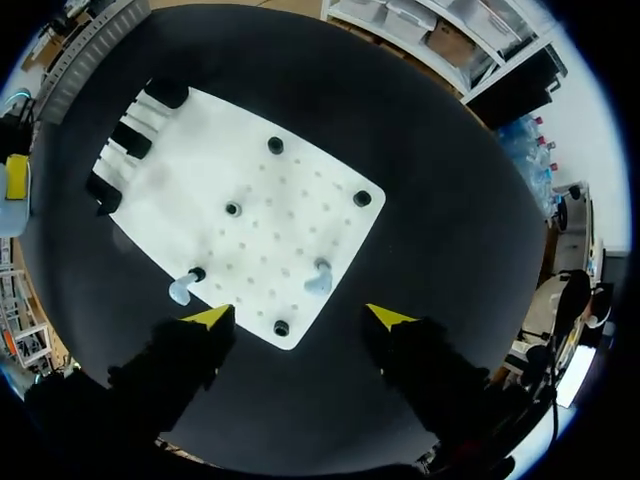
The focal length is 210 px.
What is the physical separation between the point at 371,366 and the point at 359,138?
8.63 inches

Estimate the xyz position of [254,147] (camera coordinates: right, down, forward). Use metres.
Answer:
(-0.043, -0.071, 0.161)

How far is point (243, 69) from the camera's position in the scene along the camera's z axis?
0.17m

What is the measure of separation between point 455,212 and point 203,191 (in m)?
0.24

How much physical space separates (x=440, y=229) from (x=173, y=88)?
279 millimetres

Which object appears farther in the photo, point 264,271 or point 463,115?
point 463,115

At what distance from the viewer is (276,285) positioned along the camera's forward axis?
0.530 ft

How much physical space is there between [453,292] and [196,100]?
1.078ft

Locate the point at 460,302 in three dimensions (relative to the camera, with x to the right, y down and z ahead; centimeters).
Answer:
(17.1, 7.7, 18.2)

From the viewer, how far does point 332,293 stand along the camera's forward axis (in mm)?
171

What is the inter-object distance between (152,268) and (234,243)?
9.3 centimetres

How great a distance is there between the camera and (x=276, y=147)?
0.15 m

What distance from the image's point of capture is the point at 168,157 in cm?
15.4

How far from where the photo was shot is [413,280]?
6.96 inches

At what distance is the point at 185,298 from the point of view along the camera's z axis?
0.13m

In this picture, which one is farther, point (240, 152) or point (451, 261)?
point (451, 261)

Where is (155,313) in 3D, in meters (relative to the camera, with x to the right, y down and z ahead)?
(-0.151, 0.080, 0.159)

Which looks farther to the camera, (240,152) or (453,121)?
(453,121)

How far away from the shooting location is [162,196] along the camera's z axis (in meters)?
0.15

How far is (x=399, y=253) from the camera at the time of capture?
0.576ft

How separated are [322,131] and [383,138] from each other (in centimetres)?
5.8
